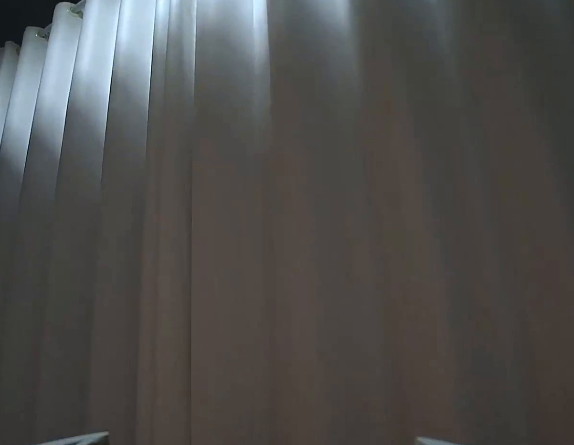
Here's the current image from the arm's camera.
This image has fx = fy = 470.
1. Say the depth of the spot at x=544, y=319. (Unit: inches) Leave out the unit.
27.8
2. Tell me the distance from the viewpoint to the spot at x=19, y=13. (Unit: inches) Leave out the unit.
101.0
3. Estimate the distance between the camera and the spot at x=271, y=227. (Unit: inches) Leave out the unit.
41.4
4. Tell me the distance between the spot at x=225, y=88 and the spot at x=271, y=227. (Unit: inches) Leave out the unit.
18.3
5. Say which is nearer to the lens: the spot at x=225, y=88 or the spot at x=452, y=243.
spot at x=452, y=243
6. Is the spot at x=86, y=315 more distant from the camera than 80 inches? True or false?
False
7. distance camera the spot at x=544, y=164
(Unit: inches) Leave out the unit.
31.4
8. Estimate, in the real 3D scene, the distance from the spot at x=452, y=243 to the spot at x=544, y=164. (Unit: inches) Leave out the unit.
8.0
